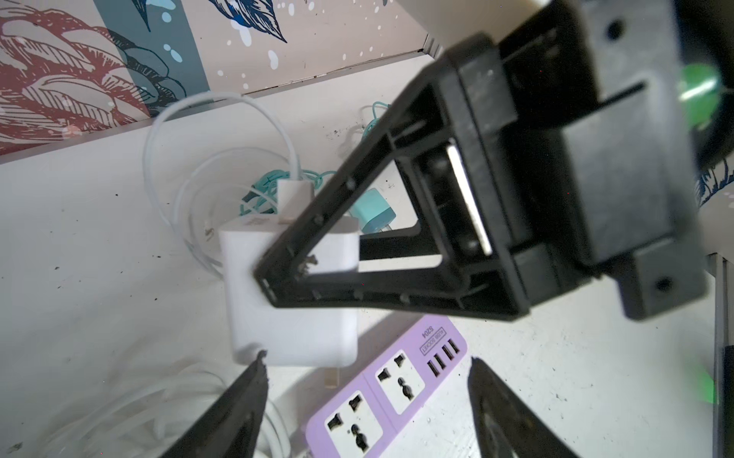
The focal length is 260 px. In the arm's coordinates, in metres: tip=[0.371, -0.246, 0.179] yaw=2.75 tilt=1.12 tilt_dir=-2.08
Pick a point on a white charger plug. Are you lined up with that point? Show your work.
White charger plug: pixel (304, 336)
Where the gripper would land if lowered vertically: (326, 399)
Offset right in the picture ≈ -0.023 m
Offset up in the picture ≈ 0.009 m
Picture right, in the arm's axes = (cos(yaw), sin(yaw)) = (cos(2.75), sin(2.75)) = (-0.924, 0.382)
Picture up, in the arm's axes = (-sin(yaw), cos(yaw)) = (-0.382, -0.924)
Move = offset right * picture right + offset up * picture up = -0.023 * (-0.924, 0.382) + 0.009 * (-0.382, -0.924) = (0.018, -0.017) m
Goal = tip + move = (0.371, -0.246) + (0.018, -0.017) = (0.389, -0.263) m
Length of the move = sqrt(0.018^2 + (-0.017)^2) = 0.025 m
Lined up (within 0.02 m)? 0.025 >= 0.02, so no
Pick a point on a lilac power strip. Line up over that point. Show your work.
Lilac power strip: pixel (360, 420)
Where the gripper would land if lowered vertically: (326, 399)
Offset right in the picture ≈ 0.027 m
Offset up in the picture ≈ -0.013 m
Picture right, in the arm's axes = (cos(yaw), sin(yaw)) = (cos(2.75), sin(2.75)) = (-0.924, 0.382)
Picture up, in the arm's axes = (-sin(yaw), cos(yaw)) = (-0.382, -0.924)
Move = offset right * picture right + offset up * picture up = 0.027 * (-0.924, 0.382) + (-0.013) * (-0.382, -0.924) = (-0.020, 0.022) m
Goal = tip + move = (0.371, -0.246) + (-0.020, 0.022) = (0.351, -0.224) m
Length of the move = sqrt((-0.020)^2 + 0.022^2) = 0.030 m
Lined up before the move (within 0.02 m)? 0.030 >= 0.02, so no
